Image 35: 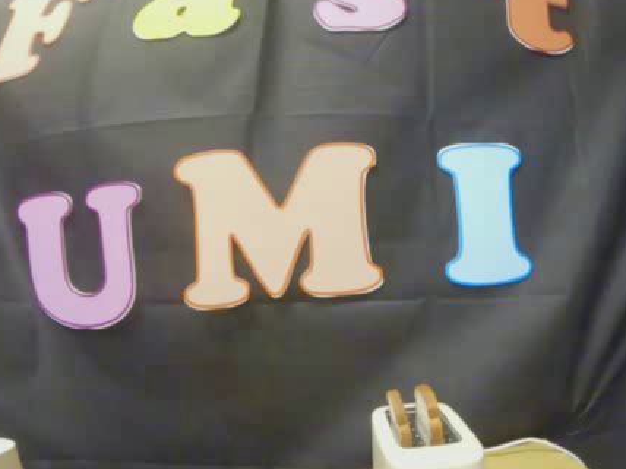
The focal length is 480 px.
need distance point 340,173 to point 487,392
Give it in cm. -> 51.3 cm
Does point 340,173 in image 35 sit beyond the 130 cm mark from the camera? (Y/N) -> N
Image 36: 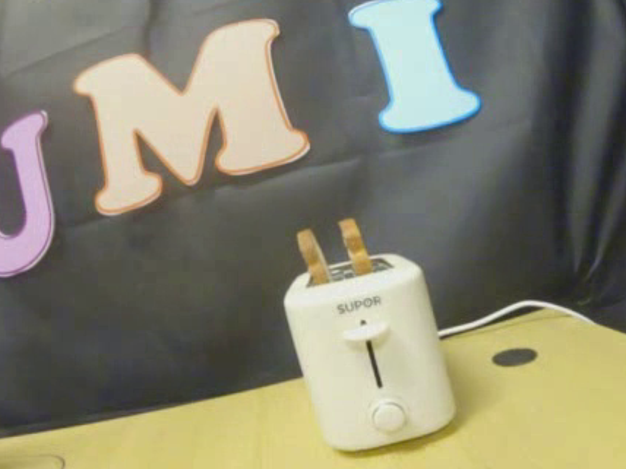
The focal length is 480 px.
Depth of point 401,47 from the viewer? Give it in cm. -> 68.8 cm
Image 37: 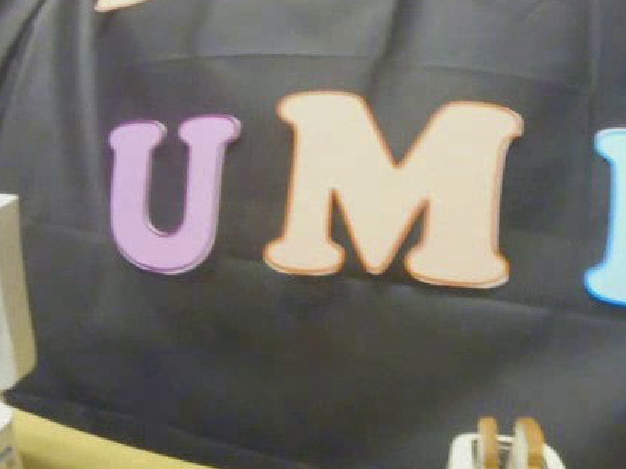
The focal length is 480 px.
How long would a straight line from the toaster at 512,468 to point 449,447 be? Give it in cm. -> 25.8 cm
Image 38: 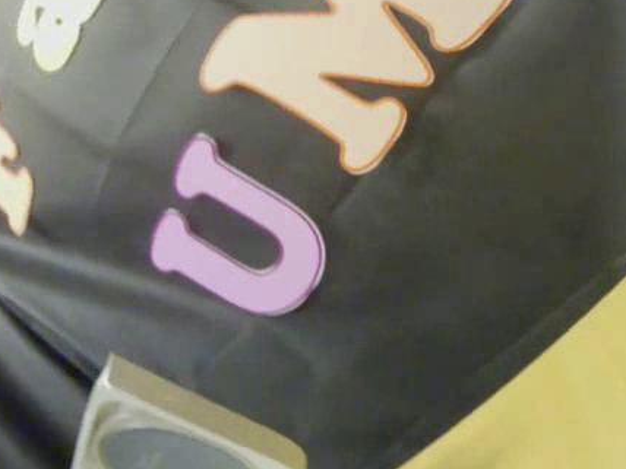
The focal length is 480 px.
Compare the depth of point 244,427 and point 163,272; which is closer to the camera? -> Point 244,427
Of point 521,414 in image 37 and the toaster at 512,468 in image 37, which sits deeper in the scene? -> Point 521,414 in image 37
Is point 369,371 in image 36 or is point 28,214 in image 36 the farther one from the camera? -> Point 28,214 in image 36
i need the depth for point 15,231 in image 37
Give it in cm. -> 40.8 cm
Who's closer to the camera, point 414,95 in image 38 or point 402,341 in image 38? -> Point 414,95 in image 38
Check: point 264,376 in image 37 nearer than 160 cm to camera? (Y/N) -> Y
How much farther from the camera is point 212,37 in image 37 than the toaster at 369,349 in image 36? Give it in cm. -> 40.8 cm
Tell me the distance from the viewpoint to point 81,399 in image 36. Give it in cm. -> 69.6 cm
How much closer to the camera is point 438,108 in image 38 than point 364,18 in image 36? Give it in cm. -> 15.1 cm
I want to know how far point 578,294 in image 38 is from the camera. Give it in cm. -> 57.0 cm
